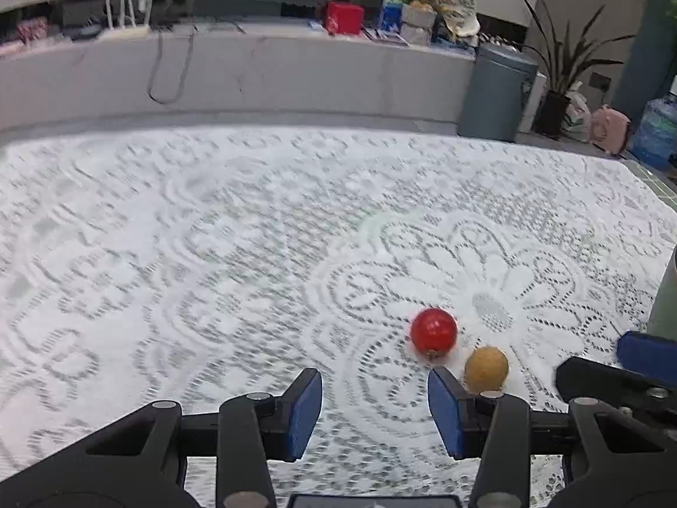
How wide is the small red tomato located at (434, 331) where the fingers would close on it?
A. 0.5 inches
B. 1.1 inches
B

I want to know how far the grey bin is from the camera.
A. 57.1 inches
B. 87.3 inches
A

